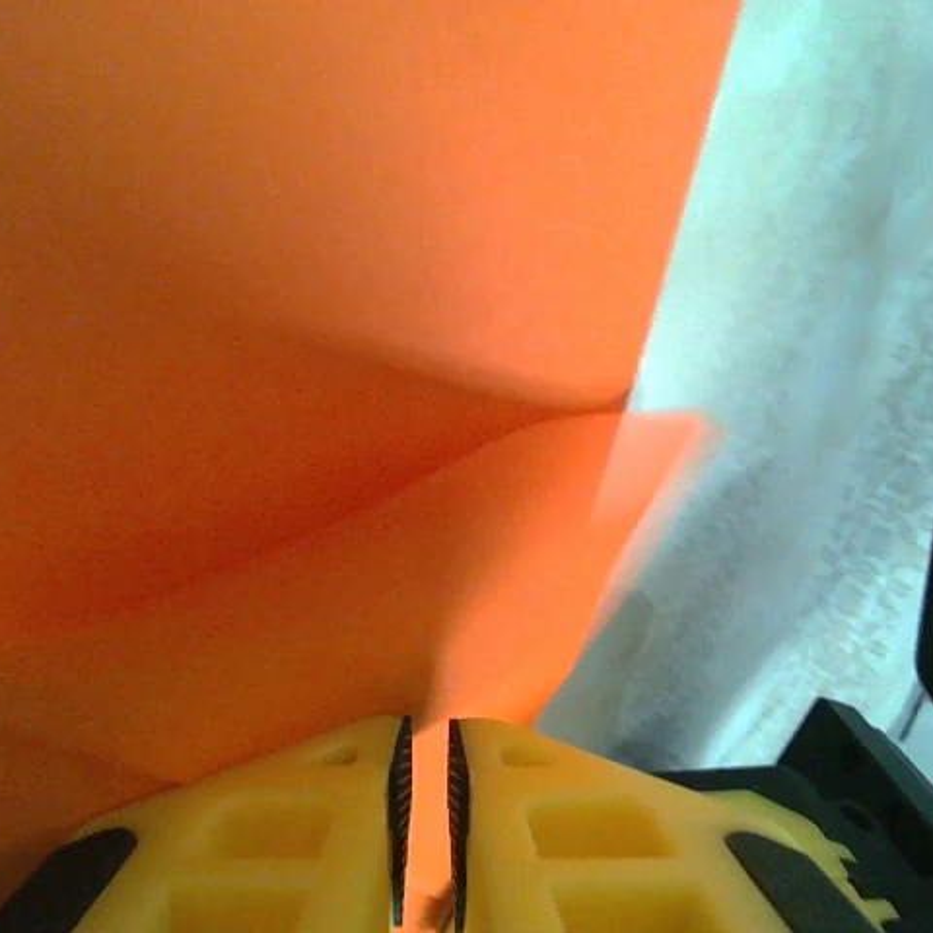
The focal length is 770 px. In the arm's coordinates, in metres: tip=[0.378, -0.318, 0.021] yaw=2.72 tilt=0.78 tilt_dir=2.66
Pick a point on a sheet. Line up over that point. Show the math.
Sheet: pixel (241, 352)
Spot straight below the gripper: (414, 740)
Offset right in the image ≈ -0.018 m
Offset up in the image ≈ 0.055 m
Image right, in the arm's axes = (cos(yaw), sin(yaw)) = (cos(2.72), sin(2.72)) = (-0.912, 0.409)
Image up, in the arm's axes = (-sin(yaw), cos(yaw)) = (-0.409, -0.912)
Move = offset right × image right + offset up × image up = -0.018 × (-0.912, 0.409) + 0.055 × (-0.409, -0.912) = (-0.006, -0.058) m
Goal = tip + move = (0.378, -0.318) + (-0.006, -0.058) = (0.372, -0.376) m
Distance to move = √((-0.006)² + (-0.058)²) = 0.058 m
Lined up to begin with (within 0.02 m)? 0.058 ≥ 0.02, so no
